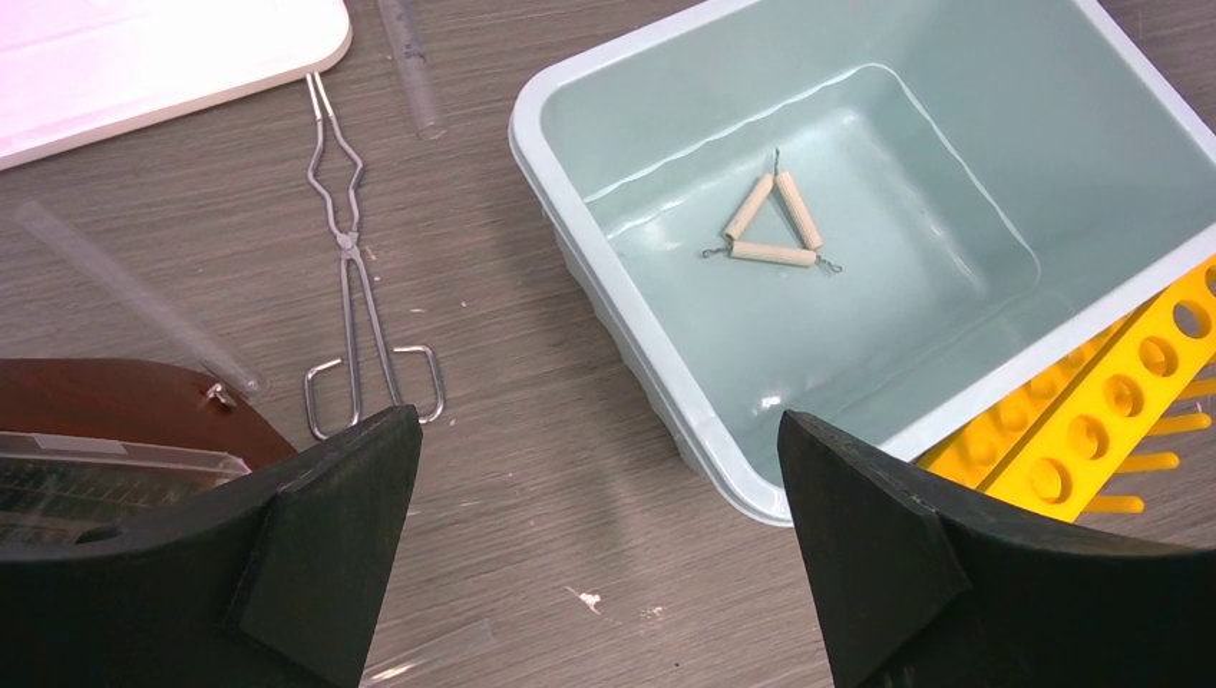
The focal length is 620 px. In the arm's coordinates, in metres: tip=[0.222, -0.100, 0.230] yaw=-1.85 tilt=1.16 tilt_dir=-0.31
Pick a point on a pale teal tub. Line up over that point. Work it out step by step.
Pale teal tub: pixel (998, 158)
Going straight down, the gripper lands at: (567, 485)
Gap right in the picture ≈ 0.254 m
Gap up in the picture ≈ 0.189 m
Picture right, in the arm's axes = (cos(yaw), sin(yaw)) = (cos(-1.85), sin(-1.85)) = (-0.276, -0.961)
Picture up, in the arm's axes = (-sin(yaw), cos(yaw)) = (0.961, -0.276)
Move = gap right × picture right + gap up × picture up = 0.254 × (-0.276, -0.961) + 0.189 × (0.961, -0.276) = (0.112, -0.296) m
New position = tip + move = (0.222, -0.100) + (0.112, -0.296) = (0.334, -0.396) m
Distance to move = √(0.112² + (-0.296)²) = 0.316 m
Lined up already (within 0.02 m)? 0.316 ≥ 0.02, so no
